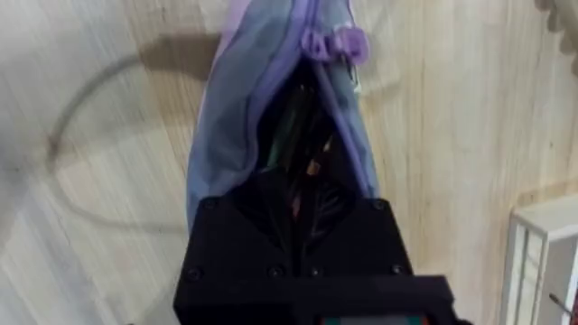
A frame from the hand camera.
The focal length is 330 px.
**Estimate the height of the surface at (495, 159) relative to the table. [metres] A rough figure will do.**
0.00 metres

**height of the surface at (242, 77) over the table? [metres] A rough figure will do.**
0.08 metres

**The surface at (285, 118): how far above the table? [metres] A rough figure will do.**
0.09 metres

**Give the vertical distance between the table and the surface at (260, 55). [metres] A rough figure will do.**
0.09 metres

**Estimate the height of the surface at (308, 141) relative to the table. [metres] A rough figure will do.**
0.09 metres

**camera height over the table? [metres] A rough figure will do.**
0.24 metres

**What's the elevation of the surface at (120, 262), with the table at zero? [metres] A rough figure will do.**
0.00 metres

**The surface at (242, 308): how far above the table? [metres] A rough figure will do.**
0.18 metres

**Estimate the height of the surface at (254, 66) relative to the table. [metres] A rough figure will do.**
0.09 metres

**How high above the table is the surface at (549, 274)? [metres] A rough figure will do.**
0.02 metres

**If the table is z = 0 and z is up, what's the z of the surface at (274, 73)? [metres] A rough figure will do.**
0.09 metres

